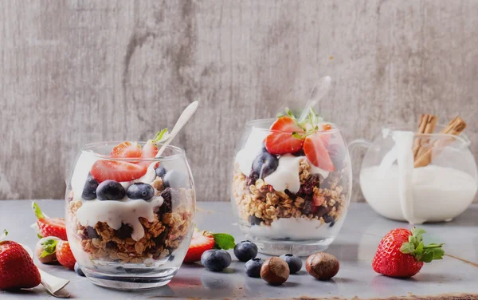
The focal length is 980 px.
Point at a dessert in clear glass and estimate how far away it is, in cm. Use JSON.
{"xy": [131, 214], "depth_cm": 55.9}
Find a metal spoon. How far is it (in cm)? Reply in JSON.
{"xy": [179, 125], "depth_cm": 60.5}
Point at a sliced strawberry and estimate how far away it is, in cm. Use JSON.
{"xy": [116, 171], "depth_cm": 56.4}
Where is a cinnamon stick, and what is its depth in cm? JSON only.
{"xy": [441, 142], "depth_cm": 75.9}
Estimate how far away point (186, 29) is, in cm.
80.7
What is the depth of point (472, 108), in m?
0.827
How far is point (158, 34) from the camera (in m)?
0.806
